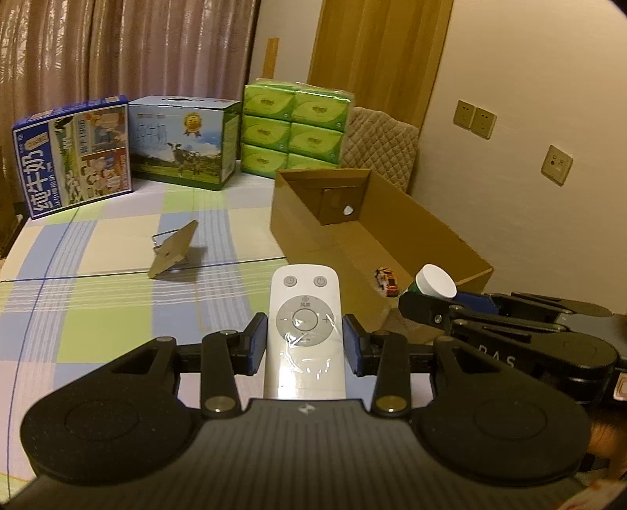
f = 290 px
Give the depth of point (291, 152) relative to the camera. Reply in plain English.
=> The z-distance from the camera to point (291, 152) is 69.7 centimeters.
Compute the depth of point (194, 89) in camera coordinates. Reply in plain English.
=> From the viewpoint of this photo, point (194, 89) is 127.4 centimeters away.
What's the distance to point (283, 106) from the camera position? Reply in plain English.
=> The z-distance from the camera to point (283, 106) is 63.6 centimeters.
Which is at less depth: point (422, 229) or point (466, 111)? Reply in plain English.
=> From the camera's viewpoint, the closer of point (422, 229) and point (466, 111) is point (422, 229).
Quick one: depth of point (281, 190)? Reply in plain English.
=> The camera is separated from point (281, 190) by 48.3 centimeters.
